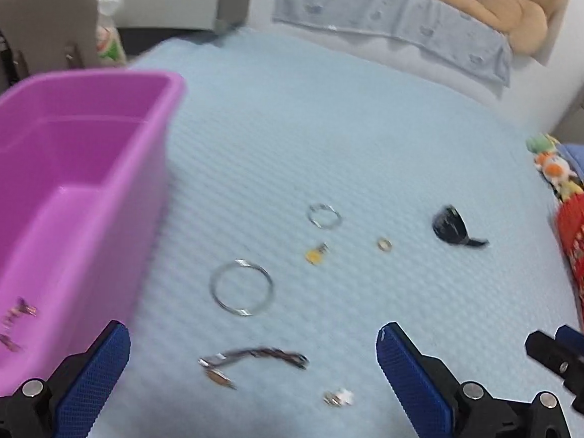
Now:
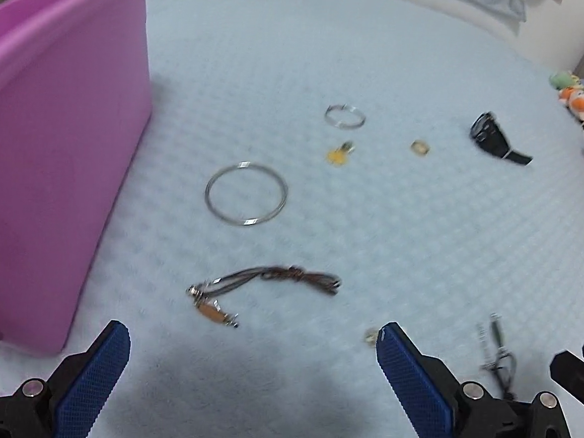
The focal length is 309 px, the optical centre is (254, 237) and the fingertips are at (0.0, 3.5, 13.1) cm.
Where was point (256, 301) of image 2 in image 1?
[248, 372]
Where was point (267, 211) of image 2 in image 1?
[257, 303]
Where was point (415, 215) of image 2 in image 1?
[371, 306]
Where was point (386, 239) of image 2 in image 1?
[345, 326]
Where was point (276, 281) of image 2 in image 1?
[263, 358]
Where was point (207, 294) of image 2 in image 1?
[214, 366]
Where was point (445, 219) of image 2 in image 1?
[396, 308]
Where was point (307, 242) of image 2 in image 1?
[286, 329]
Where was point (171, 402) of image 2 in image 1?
[187, 436]
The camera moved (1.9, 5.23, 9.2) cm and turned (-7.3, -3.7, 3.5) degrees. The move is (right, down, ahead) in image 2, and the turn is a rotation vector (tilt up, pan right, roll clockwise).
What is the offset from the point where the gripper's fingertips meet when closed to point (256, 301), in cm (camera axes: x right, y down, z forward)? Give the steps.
Same point in image 1: (248, 372)
Lens distortion: too large to triangulate
Depth ≈ 22.0 cm
Right of the camera = (x − centre x) × depth ÷ focal length = (256 − 254) × 22.0 ÷ 309 = 0.1 cm
Down from the camera = (y − centre y) × depth ÷ focal length = (301 − 237) × 22.0 ÷ 309 = 4.6 cm
Offset = (right, down, depth) − fingertips = (0.1, 4.6, 22.0) − (0.0, 3.5, 13.1) = (0.1, 1.1, 8.9) cm
Between the fingers? no
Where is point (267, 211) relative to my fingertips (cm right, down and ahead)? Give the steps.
Same point in image 1: (257, 303)
Lens distortion: small
Without the rotation = (257, 303) rotated by (7.3, 3.7, -3.5) degrees = (280, 262)
Disparity in y = 262 − 211 = 51 px
Pixels from centre = 262 − 237 = 25 px
Depth = (focal length × move down − pixels from centre × move ahead) ÷ disparity = (309 × 5.23 − 25 × 9.2) ÷ 51 = (1616.07 − 230) ÷ 51 = 1386.07 ÷ 51 = 27.2 cm
Right of the camera = (x − centre x) × depth ÷ focal length = (267 − 254) × 27.2 ÷ 309 = 1.1 cm
Down from the camera = (y − centre y) × depth ÷ focal length = (211 − 237) × 27.2 ÷ 309 = -2.3 cm
Offset = (right, down, depth) − fingertips = (1.1, -2.3, 27.2) − (0.0, 3.5, 13.1) = (1.1, -5.8, 14.1) cm
Between the fingers? no
